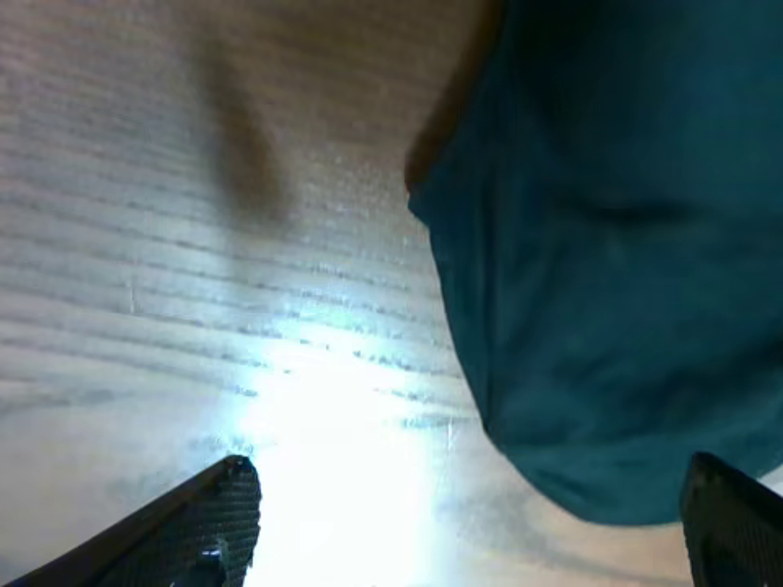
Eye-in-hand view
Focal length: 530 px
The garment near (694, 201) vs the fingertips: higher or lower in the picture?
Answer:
higher
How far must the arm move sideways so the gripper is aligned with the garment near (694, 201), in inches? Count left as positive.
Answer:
-3.0
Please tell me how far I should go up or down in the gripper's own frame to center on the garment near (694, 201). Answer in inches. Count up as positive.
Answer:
1.0
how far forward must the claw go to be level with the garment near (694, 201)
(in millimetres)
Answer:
95
